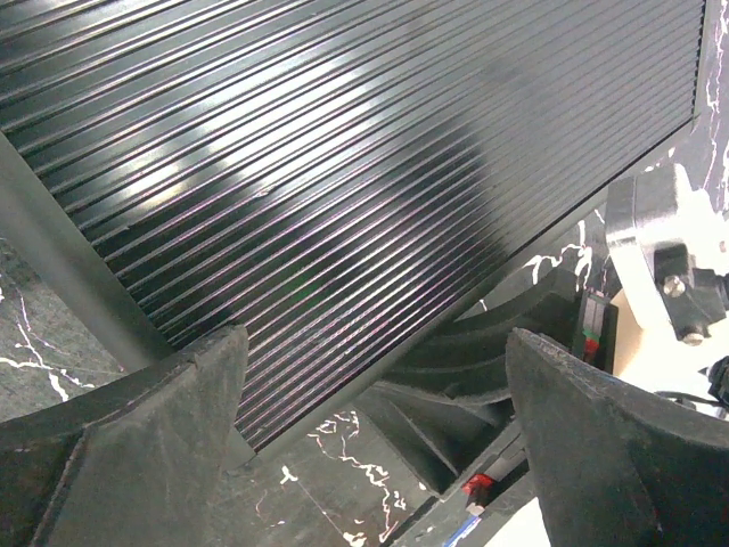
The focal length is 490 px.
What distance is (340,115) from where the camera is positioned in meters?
0.144

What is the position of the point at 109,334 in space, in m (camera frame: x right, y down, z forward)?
(-0.068, 0.016, 0.133)

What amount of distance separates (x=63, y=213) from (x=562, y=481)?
0.124 metres

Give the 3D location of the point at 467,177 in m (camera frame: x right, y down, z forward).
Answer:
(0.038, -0.035, 0.181)

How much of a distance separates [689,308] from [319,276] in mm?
109

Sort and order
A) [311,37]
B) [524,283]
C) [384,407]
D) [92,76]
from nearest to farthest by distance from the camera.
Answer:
[92,76] → [311,37] → [384,407] → [524,283]

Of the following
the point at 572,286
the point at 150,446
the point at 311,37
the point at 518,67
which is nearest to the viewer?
the point at 150,446

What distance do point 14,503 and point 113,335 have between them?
0.266 feet

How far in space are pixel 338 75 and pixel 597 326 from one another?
0.131m

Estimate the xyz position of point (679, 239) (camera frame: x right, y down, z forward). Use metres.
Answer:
(0.089, -0.009, 0.135)

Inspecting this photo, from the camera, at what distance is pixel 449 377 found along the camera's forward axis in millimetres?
202

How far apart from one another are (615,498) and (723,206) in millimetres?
533

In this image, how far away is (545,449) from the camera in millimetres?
108

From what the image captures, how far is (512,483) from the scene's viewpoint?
0.200m

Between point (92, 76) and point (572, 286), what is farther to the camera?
point (572, 286)

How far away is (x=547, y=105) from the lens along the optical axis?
0.623 ft

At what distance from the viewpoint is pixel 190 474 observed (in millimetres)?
105

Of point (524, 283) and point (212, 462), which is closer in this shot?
point (212, 462)

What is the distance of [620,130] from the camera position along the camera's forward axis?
0.730ft

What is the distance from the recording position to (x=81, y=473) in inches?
2.71

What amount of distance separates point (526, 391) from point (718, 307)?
0.061 metres

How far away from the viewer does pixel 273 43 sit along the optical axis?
0.127 metres
